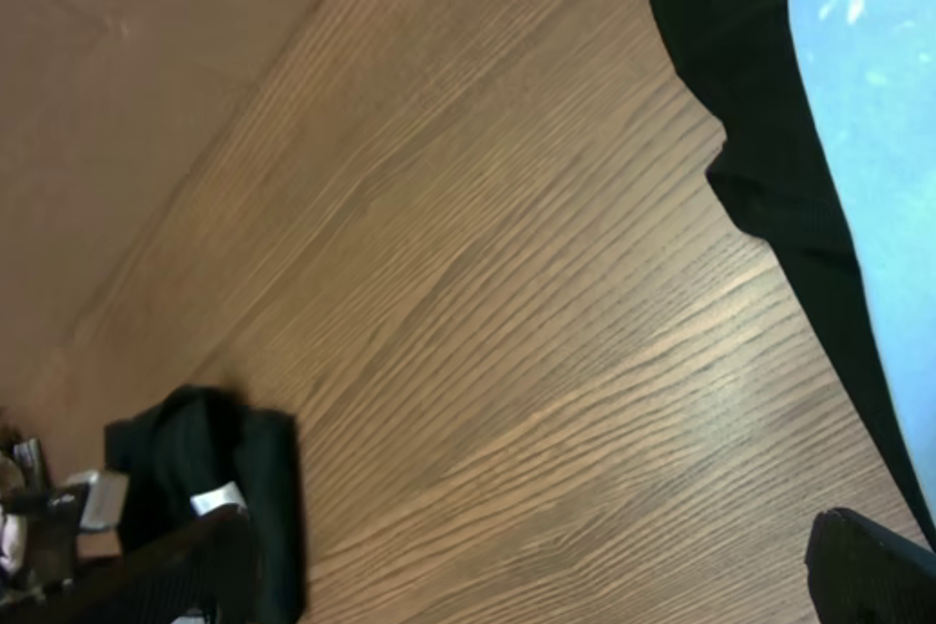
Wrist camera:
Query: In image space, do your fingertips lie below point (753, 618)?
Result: no
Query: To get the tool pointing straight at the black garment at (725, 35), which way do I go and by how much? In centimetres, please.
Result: 10.0 to the right, 8.2 up
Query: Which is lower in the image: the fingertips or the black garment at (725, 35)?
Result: the fingertips
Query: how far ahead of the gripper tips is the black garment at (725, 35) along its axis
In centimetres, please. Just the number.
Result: 27.2
